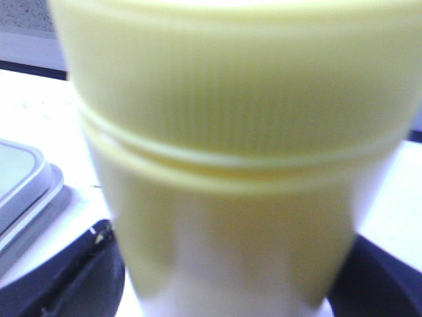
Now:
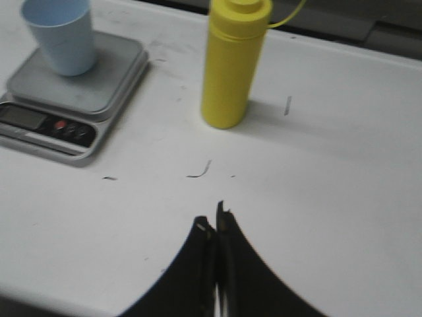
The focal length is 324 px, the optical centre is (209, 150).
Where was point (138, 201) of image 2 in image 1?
out of view
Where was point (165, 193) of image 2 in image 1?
out of view
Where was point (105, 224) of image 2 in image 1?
out of view
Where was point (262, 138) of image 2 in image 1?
out of view
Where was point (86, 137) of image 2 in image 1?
out of view
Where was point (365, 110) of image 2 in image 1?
out of view
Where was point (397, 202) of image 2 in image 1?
out of view
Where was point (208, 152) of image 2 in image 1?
out of view
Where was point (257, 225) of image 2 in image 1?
out of view
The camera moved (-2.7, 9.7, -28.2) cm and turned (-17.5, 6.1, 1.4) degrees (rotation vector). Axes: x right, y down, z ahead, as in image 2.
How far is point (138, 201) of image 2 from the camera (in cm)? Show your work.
In image 1: out of view, so can't triangulate
Depth by eye ~ 37.5 cm
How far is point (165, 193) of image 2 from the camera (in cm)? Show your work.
In image 1: out of view, so can't triangulate
Depth by eye ~ 38.3 cm
